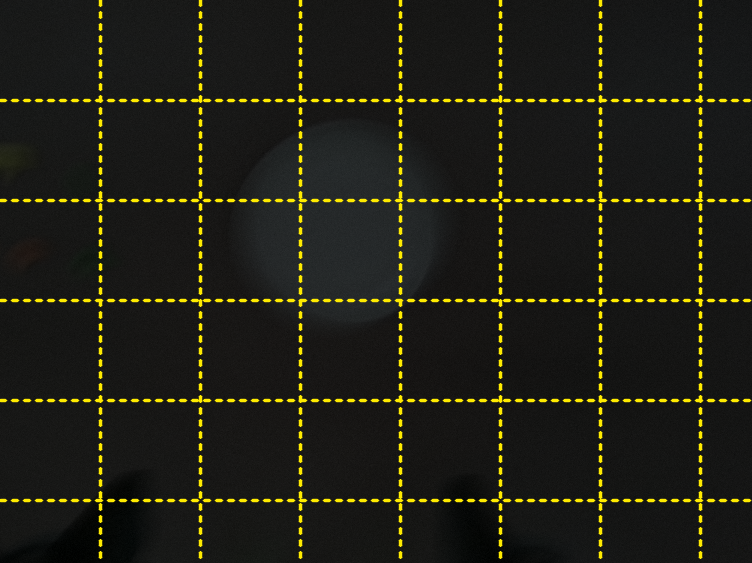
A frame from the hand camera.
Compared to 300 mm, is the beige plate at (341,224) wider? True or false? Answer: False.
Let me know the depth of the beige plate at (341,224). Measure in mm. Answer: Estimated at 514 mm.
